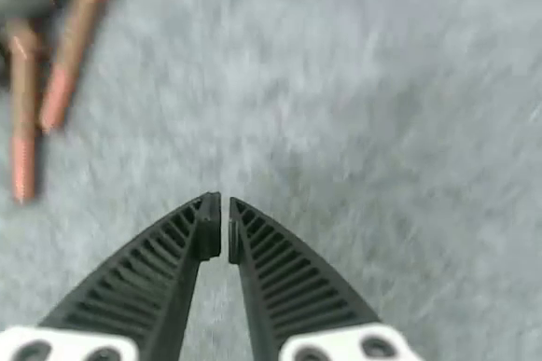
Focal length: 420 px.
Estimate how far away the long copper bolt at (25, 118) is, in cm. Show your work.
Actual size ≈ 7.9 cm
Endpoints: (23, 21), (28, 199)
Size in pixels = sqrt((28 - 23)^2 + (199 - 21)^2) = 178 px
Distance from the camera = focal length * actual size / size in pixels = 420 * 7.9 / 178 = 18.6 cm
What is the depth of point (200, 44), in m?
0.202
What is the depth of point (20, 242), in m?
0.173
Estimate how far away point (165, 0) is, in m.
0.208
